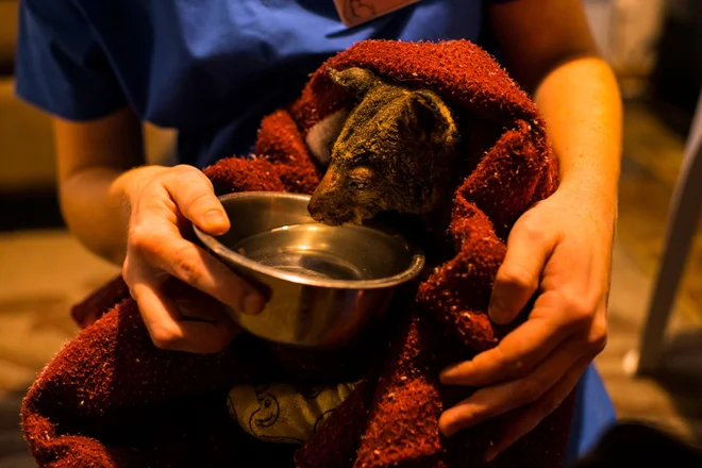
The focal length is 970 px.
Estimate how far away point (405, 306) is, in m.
0.571
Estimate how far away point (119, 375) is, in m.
0.597
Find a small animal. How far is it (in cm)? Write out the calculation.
Position in the image: (386, 153)
Edge pixels: (345, 223), (423, 89)
Size in pixels = sqrt((423 - 345)^2 + (223 - 89)^2) = 155 px
True size ≈ 9.2 cm
Depth = focal length * true size / size in pixels = 970 * 9.2 / 155 = 57.6 cm
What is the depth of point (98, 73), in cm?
78.3
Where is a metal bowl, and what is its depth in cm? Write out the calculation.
Position in the image: (310, 268)
Edge pixels: (195, 230), (393, 294)
Size in pixels = sqrt((393 - 195)^2 + (294 - 230)^2) = 208 px
True size ≈ 12.5 cm
Depth = focal length * true size / size in pixels = 970 * 12.5 / 208 = 58.3 cm
